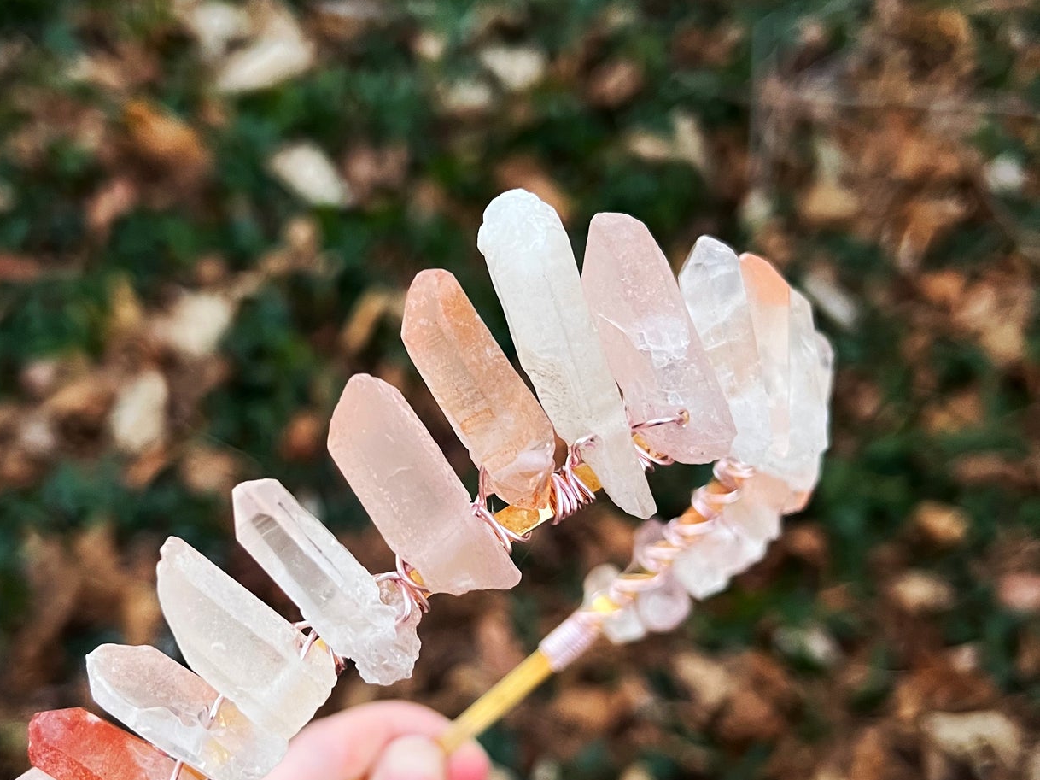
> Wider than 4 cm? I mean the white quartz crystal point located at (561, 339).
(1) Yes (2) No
(2)
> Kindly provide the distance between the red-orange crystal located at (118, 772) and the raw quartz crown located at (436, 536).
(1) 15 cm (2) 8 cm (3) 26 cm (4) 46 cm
(2)
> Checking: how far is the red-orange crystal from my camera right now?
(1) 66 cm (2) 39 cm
(2)
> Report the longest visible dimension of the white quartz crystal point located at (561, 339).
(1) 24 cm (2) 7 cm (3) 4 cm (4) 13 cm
(2)
